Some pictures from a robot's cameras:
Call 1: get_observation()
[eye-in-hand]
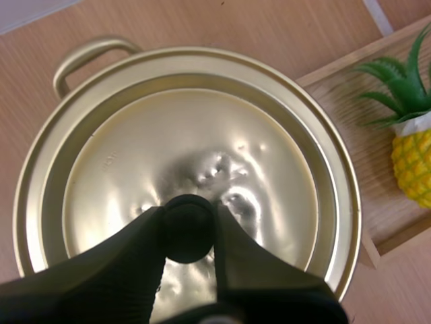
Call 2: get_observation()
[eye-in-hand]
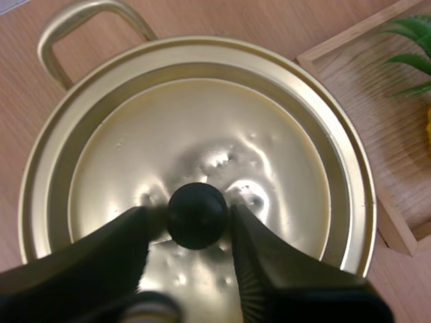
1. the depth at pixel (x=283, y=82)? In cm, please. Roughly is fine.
About 13 centimetres from the camera.
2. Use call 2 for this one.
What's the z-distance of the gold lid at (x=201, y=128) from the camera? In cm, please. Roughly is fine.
Maybe 14 centimetres.
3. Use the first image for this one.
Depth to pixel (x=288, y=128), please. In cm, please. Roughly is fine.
That's 15 centimetres.
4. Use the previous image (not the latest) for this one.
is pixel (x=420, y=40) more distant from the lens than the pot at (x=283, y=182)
Yes
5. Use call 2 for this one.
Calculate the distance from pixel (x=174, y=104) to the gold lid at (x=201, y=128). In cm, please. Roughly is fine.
It comes to 2 centimetres.
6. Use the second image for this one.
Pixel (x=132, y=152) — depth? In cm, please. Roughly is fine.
Roughly 13 centimetres.
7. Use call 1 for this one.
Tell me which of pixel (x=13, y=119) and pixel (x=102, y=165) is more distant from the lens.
That would be pixel (x=13, y=119).
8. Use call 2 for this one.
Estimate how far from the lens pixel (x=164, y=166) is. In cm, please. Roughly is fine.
13 centimetres from the camera.
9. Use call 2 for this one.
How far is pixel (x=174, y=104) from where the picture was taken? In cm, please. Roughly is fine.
Depth: 14 centimetres.
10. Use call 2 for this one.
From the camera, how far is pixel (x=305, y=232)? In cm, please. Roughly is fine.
The depth is 13 centimetres.
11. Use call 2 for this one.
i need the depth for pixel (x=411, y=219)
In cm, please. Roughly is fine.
19 centimetres from the camera.
